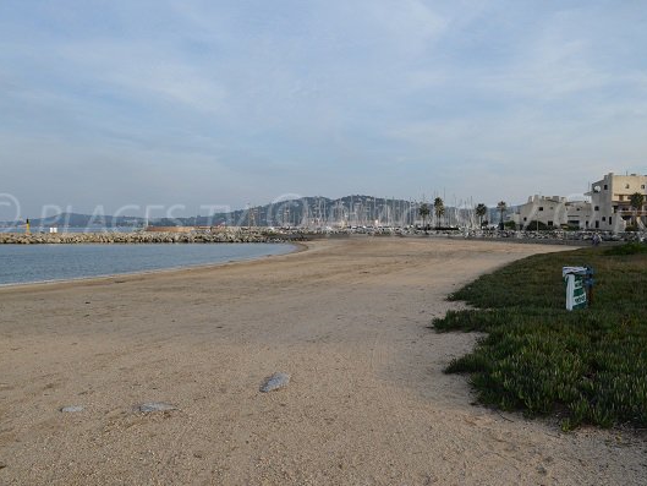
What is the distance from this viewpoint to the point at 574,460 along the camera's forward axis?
3.93 meters

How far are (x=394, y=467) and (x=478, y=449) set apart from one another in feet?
2.62

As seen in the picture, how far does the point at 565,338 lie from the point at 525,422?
275 centimetres

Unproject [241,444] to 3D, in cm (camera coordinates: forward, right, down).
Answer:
(437, -74, 182)

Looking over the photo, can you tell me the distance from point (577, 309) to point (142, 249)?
66788mm

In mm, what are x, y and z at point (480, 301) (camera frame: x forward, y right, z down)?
(11817, 3813, 1434)

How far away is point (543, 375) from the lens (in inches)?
211

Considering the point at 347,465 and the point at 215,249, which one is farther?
the point at 215,249

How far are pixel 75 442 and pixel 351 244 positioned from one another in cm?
6216

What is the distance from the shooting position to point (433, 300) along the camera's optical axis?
1335cm

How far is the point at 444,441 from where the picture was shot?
4341 millimetres

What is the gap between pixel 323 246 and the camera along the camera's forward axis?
204ft

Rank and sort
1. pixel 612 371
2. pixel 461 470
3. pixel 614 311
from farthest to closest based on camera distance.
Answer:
1. pixel 614 311
2. pixel 612 371
3. pixel 461 470

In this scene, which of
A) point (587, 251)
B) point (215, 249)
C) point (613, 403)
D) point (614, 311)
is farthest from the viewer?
point (215, 249)

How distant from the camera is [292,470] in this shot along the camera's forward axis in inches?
154

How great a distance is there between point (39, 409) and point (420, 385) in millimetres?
4366

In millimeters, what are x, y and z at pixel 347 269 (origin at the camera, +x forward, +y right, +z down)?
(25548, 1286, 1427)

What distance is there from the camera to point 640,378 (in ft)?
16.7

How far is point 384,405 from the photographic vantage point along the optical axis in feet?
17.2

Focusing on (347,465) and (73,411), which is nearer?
(347,465)

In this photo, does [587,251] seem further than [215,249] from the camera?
No

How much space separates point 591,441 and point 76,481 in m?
4.29

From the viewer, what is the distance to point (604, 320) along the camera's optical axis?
800cm
